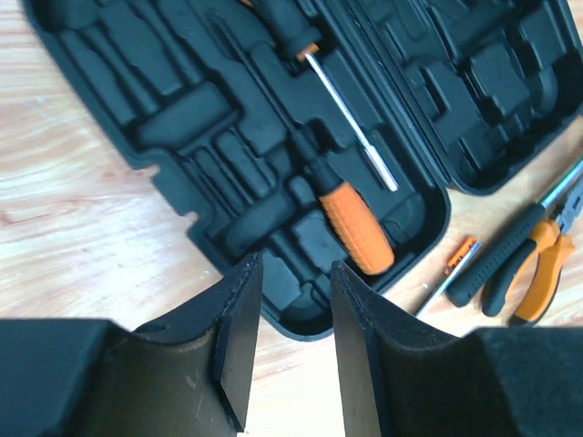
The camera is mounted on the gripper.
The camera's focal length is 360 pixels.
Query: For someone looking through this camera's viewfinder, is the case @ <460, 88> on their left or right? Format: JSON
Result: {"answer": "right"}
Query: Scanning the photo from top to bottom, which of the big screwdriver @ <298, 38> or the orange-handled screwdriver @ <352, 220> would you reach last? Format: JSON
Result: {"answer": "the orange-handled screwdriver"}
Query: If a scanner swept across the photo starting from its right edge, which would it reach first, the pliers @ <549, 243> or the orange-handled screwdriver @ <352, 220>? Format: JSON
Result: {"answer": "the pliers"}
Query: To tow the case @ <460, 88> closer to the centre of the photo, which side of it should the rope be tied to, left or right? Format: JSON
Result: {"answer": "left"}
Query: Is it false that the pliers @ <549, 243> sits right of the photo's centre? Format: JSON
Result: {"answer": "no"}
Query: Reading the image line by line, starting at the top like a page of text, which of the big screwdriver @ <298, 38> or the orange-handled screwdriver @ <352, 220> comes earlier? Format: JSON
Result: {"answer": "the big screwdriver"}
